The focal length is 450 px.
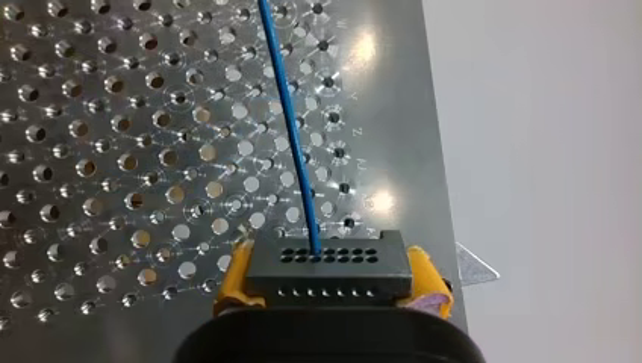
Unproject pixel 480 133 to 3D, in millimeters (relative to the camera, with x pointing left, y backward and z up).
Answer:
(-98, -284, 38)

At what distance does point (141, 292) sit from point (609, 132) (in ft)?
0.989

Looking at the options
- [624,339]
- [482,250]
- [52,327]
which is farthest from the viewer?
[624,339]

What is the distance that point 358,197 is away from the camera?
257 millimetres

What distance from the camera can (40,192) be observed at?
22.7cm

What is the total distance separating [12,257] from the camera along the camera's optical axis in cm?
22.4

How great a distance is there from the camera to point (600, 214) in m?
0.301

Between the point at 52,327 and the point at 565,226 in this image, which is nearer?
the point at 52,327

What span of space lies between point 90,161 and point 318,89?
0.406 feet

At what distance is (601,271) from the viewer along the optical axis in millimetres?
303

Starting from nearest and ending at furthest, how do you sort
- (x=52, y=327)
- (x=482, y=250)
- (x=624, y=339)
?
1. (x=52, y=327)
2. (x=482, y=250)
3. (x=624, y=339)

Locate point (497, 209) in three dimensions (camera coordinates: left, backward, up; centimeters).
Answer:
(-11.0, -28.9, -1.0)

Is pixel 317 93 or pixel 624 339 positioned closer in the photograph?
pixel 317 93

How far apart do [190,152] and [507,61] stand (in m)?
0.199

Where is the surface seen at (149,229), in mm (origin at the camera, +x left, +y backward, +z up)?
(90, -236, -18)

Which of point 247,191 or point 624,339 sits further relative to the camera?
point 624,339

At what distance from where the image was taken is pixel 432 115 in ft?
0.867

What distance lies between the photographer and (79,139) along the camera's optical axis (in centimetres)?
23.0

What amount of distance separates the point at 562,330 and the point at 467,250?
87mm

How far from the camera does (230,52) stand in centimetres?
24.2

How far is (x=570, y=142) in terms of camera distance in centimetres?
29.5

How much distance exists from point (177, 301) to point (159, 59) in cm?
12.6

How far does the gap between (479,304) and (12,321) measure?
0.852 ft
